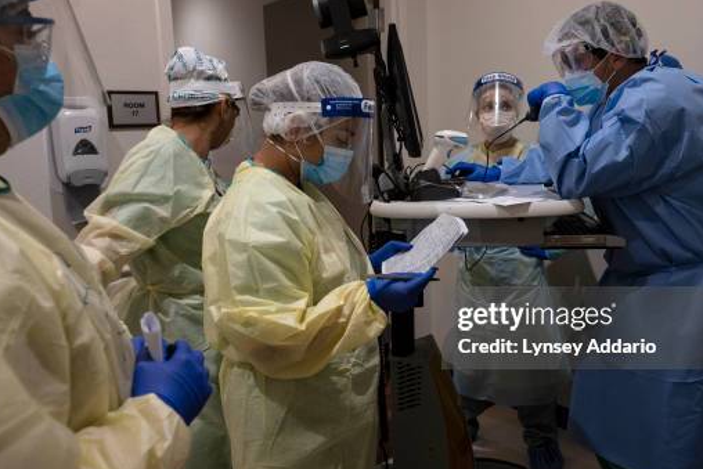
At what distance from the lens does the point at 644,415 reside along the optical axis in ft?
4.38

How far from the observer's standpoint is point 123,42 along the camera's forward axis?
199 centimetres

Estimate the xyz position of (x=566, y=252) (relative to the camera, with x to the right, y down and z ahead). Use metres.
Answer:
(0.93, 0.08, 2.33)

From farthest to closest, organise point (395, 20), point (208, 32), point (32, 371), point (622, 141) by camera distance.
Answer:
point (208, 32) > point (395, 20) > point (622, 141) > point (32, 371)

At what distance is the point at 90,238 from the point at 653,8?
80.2 inches

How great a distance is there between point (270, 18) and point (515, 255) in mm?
2227

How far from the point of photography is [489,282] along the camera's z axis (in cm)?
214

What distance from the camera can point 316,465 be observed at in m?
1.13

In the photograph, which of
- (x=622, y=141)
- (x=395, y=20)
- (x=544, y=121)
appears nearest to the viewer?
(x=622, y=141)

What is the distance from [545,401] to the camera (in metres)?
2.16

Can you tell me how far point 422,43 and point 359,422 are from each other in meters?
2.20

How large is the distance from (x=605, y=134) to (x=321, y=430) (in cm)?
95

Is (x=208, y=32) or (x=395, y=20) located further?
(x=208, y=32)

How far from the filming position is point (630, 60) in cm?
148

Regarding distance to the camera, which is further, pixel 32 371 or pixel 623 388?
pixel 623 388

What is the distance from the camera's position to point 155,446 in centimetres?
61

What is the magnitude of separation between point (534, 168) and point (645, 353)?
0.79 meters

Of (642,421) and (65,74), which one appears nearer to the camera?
(65,74)

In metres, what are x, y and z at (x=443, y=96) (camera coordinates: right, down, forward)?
(0.48, -0.72, 2.81)

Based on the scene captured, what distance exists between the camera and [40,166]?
5.81 feet

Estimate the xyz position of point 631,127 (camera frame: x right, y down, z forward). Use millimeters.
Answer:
(657, -250, 1254)

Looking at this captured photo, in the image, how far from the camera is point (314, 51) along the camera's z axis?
123 inches

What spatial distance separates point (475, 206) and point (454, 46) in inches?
67.0
